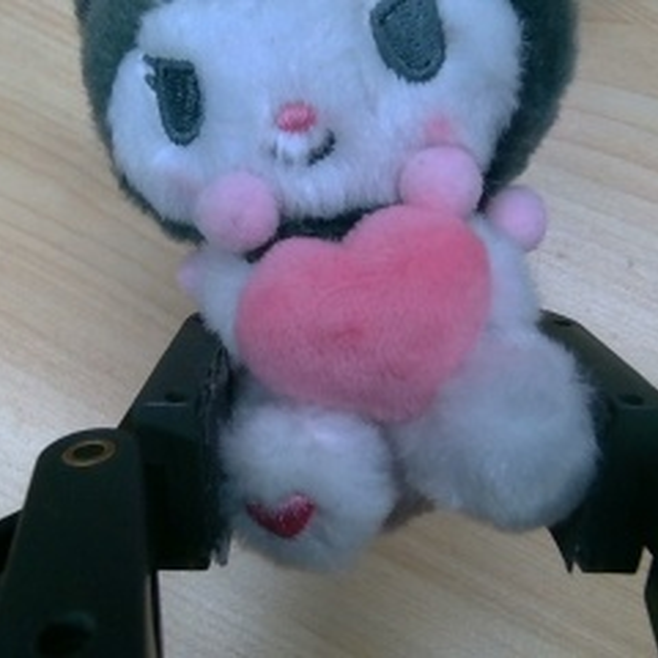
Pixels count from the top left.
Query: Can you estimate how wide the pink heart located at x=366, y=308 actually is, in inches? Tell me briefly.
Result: In reality, the pink heart located at x=366, y=308 is 1.1 in wide.
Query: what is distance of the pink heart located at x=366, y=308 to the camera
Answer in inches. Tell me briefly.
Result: In this image, the depth of the pink heart located at x=366, y=308 is roughly 2.7 in.
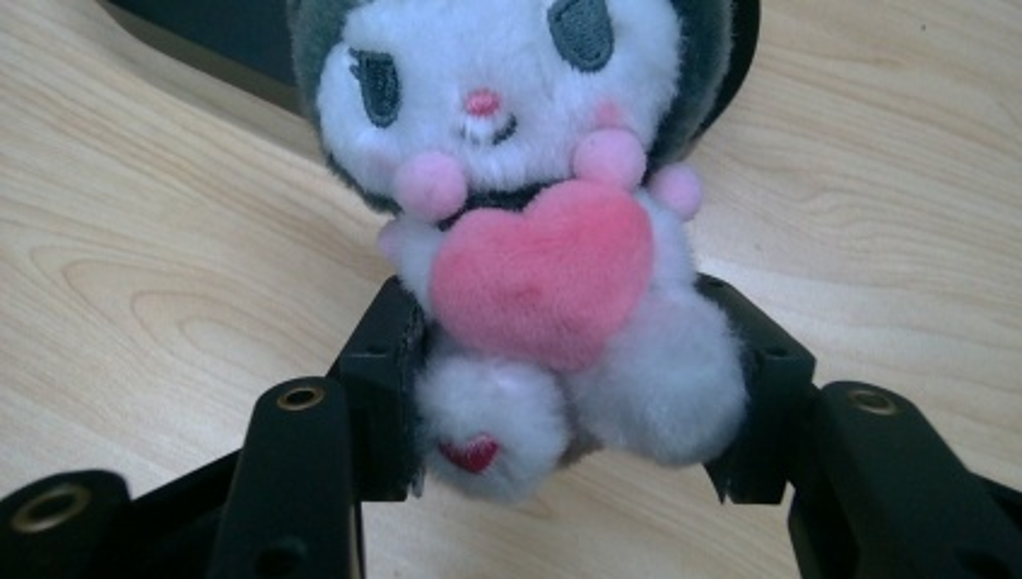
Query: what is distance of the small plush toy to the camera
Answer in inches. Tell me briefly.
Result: In this image, the depth of the small plush toy is roughly 2.9 in.
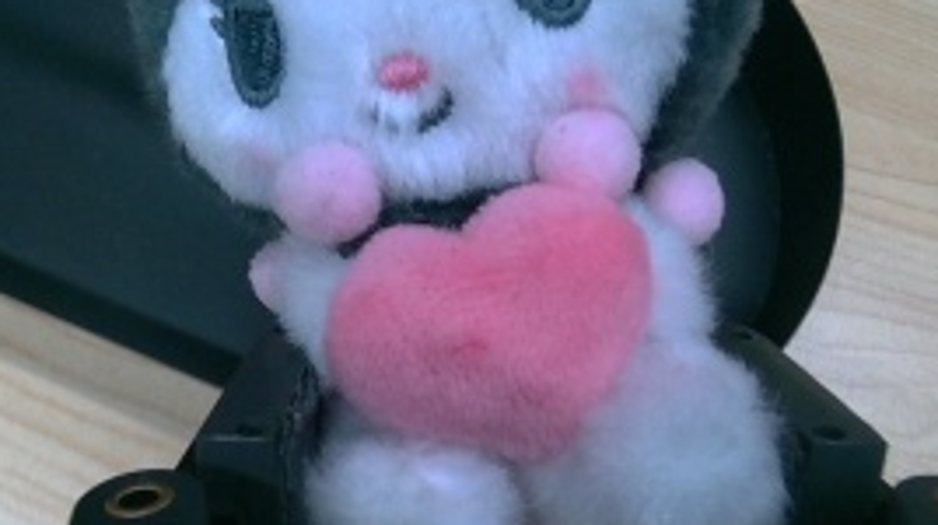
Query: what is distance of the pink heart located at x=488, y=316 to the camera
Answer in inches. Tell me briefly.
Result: In this image, the depth of the pink heart located at x=488, y=316 is roughly 2.8 in.
